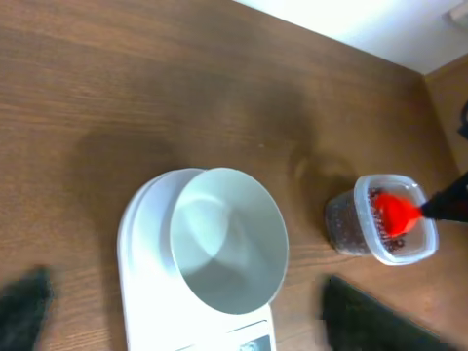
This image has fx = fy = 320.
Input: Is the white scale at 174,323 right of the gripper or left of it?
(a) left (b) right
Output: a
Input: Give the vertical distance between the gripper's pointing direction and the white scale at 174,323 in the hand-mounted camera view.
(a) 16 centimeters up (b) 16 centimeters down
Output: b
Input: Moving forward 6.6 centimeters along where it's aimed, does the hand stay short of the white scale at 174,323?
(a) Yes (b) No
Output: a
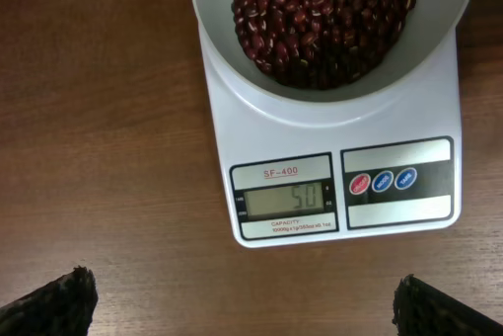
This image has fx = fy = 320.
Input: Is the small white rectangular digital scale at 343,178 right of the gripper or left of it?
(a) left (b) right
Output: b
Input: Moving forward 8 centimeters along where it's aimed, does the hand stay short of the small white rectangular digital scale at 343,178?
(a) No (b) Yes
Output: b
